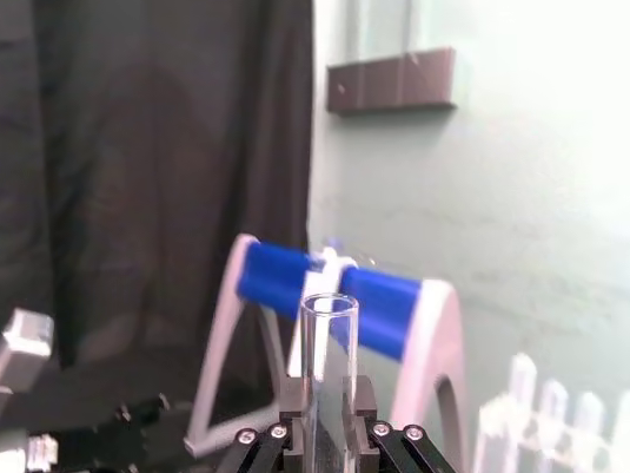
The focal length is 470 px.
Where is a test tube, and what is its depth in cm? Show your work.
Location: (318, 339)
Opposite edges: (303, 390), (355, 390)
Size in the image = 355 − 303 = 52 px
True size ≈ 1.5 cm
Distance = focal length × true size / size in the image = 470 × 1.5 / 52 = 13.6 cm
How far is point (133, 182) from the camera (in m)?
0.826
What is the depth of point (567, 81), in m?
0.643
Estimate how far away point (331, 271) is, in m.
0.437
